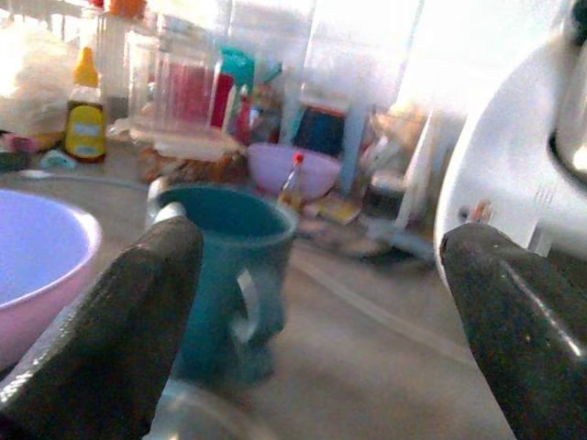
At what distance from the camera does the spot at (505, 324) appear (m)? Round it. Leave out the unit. 0.07
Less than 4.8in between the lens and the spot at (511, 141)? No.
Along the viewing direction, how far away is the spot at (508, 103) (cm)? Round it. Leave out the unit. 29
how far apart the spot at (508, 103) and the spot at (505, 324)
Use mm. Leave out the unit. 282
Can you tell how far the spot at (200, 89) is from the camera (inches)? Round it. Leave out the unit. 22
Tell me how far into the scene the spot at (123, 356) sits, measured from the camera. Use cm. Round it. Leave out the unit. 6
